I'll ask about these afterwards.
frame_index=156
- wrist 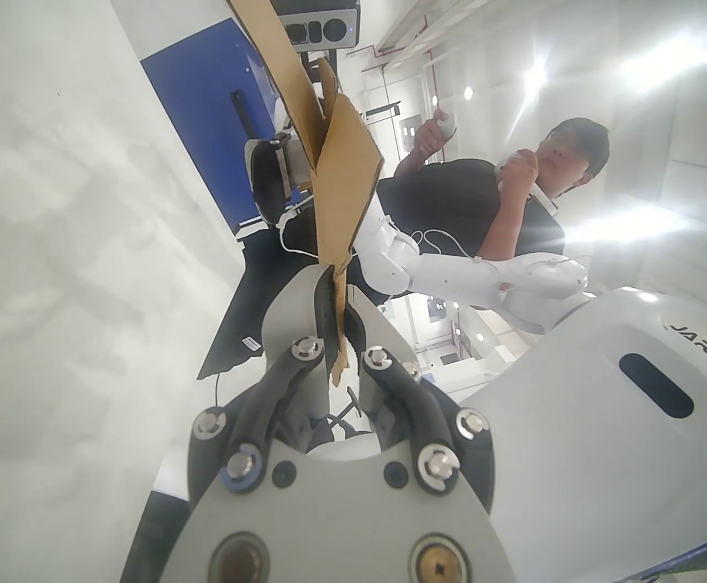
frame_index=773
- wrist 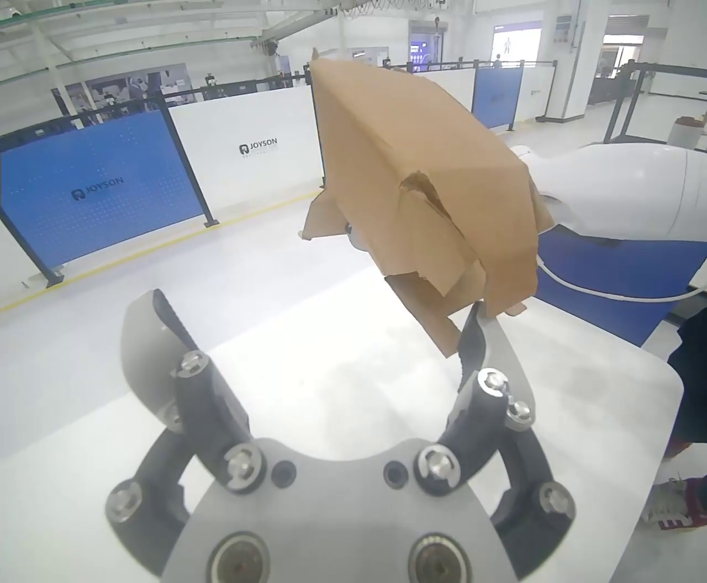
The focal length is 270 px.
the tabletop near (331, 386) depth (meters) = 0.43
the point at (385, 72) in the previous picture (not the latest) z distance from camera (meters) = 6.28
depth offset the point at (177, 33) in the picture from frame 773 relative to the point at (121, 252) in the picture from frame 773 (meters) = 1.21
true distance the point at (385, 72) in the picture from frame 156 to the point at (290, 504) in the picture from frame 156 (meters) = 8.35
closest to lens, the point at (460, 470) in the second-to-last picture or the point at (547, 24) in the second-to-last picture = point at (460, 470) in the second-to-last picture
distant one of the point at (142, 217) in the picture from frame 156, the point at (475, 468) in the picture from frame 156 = point at (142, 217) in the picture from frame 156
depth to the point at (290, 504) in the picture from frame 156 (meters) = 0.05
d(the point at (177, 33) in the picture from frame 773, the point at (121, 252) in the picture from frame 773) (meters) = 3.80
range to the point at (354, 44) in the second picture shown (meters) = 4.76
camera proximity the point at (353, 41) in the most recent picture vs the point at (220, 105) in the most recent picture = point at (220, 105) in the most recent picture
